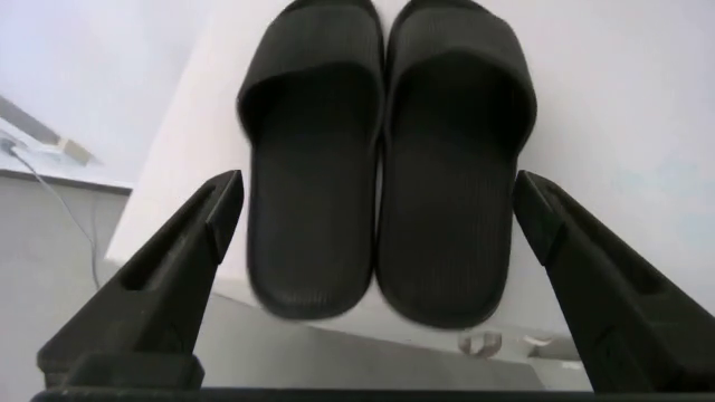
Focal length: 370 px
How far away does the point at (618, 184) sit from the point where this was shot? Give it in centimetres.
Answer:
~22.8 centimetres.
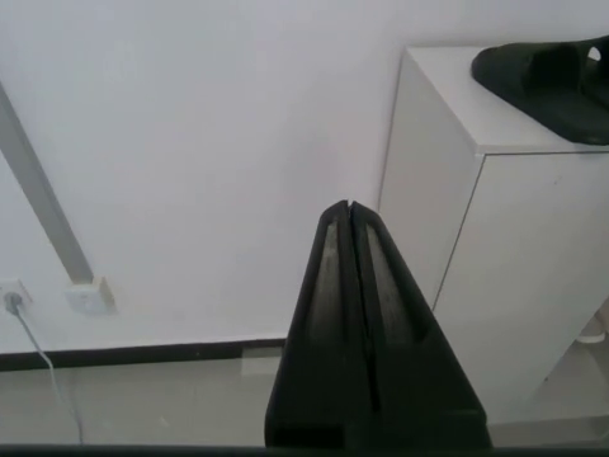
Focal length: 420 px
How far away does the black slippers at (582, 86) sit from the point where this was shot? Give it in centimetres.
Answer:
~36.3 centimetres.
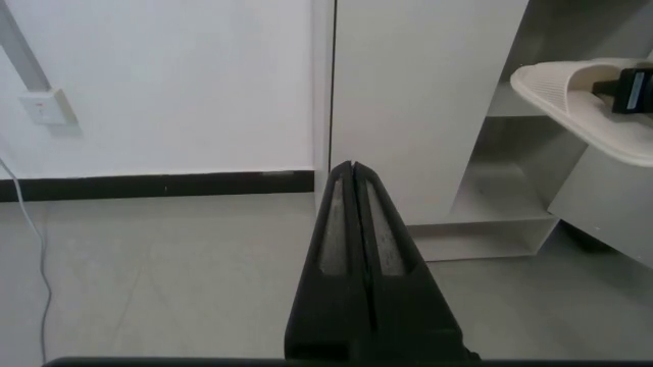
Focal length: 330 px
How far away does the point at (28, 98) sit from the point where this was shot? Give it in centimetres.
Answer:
~59.5 centimetres.
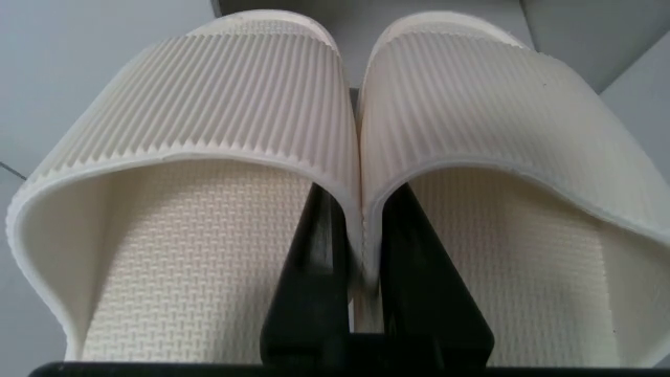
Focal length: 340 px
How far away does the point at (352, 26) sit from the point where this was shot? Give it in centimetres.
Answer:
~33.4 centimetres.
